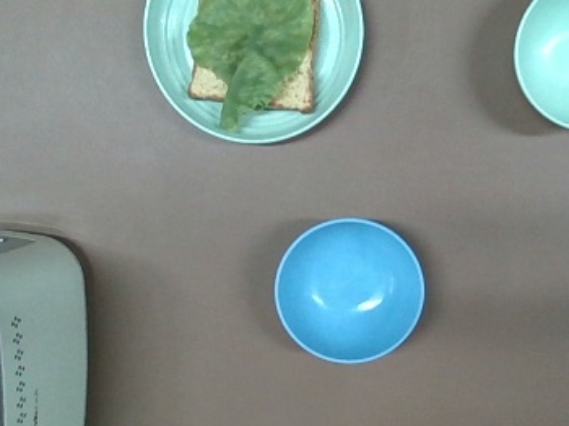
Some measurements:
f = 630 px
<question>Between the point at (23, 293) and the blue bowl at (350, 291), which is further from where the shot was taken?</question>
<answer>the blue bowl at (350, 291)</answer>
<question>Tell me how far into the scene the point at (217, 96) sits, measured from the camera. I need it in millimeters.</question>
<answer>592 millimeters</answer>
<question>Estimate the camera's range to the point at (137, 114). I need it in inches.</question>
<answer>24.6 inches</answer>
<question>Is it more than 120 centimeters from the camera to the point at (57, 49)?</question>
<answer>no</answer>
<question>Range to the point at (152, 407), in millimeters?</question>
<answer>657 millimeters</answer>
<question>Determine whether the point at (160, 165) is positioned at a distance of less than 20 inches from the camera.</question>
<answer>no</answer>
